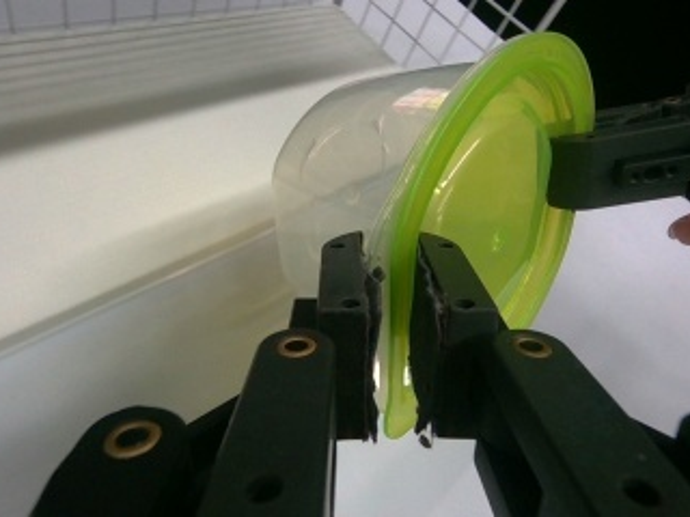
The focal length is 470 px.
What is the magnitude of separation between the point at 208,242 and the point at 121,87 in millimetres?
103

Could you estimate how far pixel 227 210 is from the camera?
0.223 m

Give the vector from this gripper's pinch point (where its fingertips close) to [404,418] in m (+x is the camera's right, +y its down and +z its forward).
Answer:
(0.005, 0.032, 0.001)

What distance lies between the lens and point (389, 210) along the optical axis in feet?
0.330

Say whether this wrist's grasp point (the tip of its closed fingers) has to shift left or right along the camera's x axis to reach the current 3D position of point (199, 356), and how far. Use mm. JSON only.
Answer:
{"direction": "left", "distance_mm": 70}

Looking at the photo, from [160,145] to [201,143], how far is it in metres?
0.020

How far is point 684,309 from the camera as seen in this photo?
0.336 m

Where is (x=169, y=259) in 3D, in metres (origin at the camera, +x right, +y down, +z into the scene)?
(-0.075, 0.000, 0.199)

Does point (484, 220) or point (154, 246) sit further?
point (154, 246)

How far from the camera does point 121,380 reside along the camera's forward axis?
0.583ft

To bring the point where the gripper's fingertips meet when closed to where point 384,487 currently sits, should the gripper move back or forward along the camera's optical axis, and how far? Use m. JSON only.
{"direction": "forward", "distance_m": 0.077}

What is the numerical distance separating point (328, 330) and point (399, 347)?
0.033 meters

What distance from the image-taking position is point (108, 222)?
7.75 inches

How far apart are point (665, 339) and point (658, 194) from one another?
0.216m

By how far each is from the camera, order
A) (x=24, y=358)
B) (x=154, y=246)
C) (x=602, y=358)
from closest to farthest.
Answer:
(x=24, y=358)
(x=154, y=246)
(x=602, y=358)

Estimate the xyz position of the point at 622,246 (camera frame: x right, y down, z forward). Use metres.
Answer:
(0.209, -0.009, 0.352)

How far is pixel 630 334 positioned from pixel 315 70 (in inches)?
10.56

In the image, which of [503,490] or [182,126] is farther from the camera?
[182,126]

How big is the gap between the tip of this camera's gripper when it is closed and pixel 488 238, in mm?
57

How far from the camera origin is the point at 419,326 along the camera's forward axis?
0.306 ft

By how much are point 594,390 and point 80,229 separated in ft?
0.636

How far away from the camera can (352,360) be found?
7.9 centimetres

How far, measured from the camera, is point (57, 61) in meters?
0.235

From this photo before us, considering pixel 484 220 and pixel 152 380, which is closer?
pixel 484 220

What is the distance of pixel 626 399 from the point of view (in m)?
0.266

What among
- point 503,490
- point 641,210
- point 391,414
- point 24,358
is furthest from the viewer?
point 641,210

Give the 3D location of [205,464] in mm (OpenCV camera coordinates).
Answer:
(-19, 28, 62)
